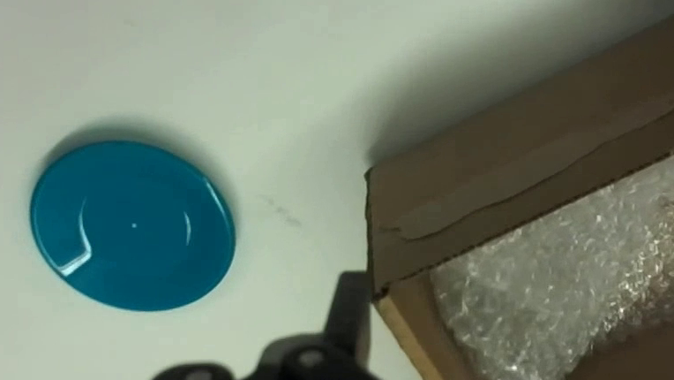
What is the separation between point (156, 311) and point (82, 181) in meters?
0.083

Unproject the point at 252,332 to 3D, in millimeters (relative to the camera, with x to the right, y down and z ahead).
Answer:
(-47, 81, 375)

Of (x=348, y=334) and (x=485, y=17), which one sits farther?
(x=485, y=17)

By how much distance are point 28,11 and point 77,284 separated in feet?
0.451

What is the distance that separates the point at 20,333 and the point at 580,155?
1.037 feet

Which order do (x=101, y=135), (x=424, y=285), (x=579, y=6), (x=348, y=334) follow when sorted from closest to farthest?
(x=348, y=334)
(x=424, y=285)
(x=579, y=6)
(x=101, y=135)

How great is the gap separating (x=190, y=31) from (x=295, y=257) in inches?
4.94

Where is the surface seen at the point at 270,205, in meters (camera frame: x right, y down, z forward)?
(-0.034, 0.008, 0.342)

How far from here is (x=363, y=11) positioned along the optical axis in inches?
11.84

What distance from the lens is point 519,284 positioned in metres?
0.271

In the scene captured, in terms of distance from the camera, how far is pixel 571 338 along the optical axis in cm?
28.3

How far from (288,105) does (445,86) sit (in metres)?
0.076

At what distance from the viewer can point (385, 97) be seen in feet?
1.039

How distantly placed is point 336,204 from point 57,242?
0.464 ft

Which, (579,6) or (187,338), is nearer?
(579,6)

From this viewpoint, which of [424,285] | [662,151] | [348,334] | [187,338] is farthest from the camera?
[187,338]

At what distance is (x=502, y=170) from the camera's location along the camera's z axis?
0.245m

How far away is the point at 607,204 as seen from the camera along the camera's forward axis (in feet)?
0.967

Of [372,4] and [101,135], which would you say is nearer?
[372,4]

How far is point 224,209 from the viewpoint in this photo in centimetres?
33.5

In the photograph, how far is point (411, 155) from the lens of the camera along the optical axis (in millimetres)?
308

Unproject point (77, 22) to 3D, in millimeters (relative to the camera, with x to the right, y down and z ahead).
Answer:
(-115, -74, 309)

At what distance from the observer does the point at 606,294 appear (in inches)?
11.95
